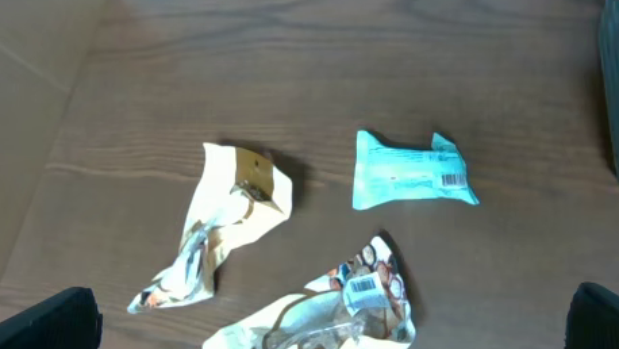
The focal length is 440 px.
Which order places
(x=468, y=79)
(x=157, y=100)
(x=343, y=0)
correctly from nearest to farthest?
1. (x=468, y=79)
2. (x=343, y=0)
3. (x=157, y=100)

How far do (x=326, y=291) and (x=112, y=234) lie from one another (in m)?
0.303

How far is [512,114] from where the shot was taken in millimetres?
469

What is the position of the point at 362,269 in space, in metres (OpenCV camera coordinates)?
(0.054, 0.098, 0.455)

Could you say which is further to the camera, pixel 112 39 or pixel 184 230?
pixel 112 39

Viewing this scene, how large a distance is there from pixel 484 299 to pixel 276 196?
23.1 centimetres

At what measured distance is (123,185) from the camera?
0.600 meters

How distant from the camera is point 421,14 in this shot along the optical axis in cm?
55.0

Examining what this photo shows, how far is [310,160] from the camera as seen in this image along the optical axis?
1.723 feet

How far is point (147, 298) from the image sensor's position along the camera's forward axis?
1.563 ft

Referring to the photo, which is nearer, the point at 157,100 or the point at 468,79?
the point at 468,79

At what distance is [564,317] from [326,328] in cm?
21.5

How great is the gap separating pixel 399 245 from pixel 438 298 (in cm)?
6.3

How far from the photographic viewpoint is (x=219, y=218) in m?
0.483

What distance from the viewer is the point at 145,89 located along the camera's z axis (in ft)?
2.146

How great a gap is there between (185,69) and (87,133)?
0.596 feet

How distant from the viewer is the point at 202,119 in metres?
0.598

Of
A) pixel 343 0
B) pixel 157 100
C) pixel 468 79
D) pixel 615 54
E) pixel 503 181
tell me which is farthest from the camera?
pixel 157 100

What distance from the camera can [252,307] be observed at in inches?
19.02

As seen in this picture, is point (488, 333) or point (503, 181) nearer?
point (488, 333)

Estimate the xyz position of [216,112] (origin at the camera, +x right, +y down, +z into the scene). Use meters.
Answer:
(-0.126, -0.084, 0.595)

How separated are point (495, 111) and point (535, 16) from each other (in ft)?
0.429

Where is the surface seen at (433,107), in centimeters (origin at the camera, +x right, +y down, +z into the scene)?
(14.1, -7.7, 49.9)
